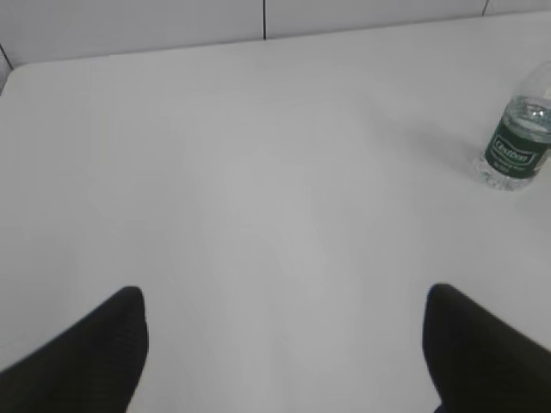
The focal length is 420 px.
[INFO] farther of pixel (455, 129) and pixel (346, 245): pixel (455, 129)
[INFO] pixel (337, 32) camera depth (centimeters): 73
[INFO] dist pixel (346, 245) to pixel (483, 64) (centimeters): 41
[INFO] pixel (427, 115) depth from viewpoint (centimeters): 58
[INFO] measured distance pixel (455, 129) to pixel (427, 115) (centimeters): 4
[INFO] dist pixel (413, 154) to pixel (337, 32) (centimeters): 31
